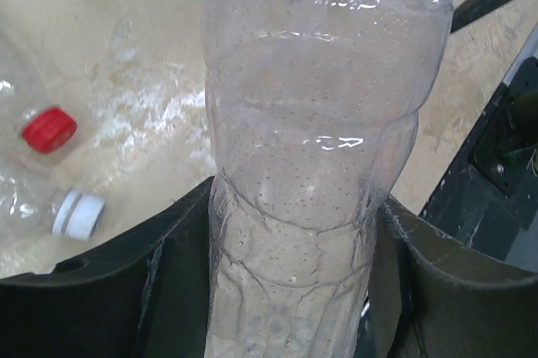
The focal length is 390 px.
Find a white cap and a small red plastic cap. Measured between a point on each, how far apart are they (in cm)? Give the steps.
White cap: at (81, 208), depth ≈ 26.0 cm
Small red plastic cap: at (48, 132), depth ≈ 26.3 cm
Offset across the image ≈ 5.7 cm
Depth offset = 26.3 - 26.0 = 0.3 cm
Distance = √(offset across the image² + depth offset²) = √(5.7² + 0.3²) = 5.7 cm
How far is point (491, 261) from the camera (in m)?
0.073
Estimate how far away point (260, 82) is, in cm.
12.3
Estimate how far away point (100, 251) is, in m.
0.081
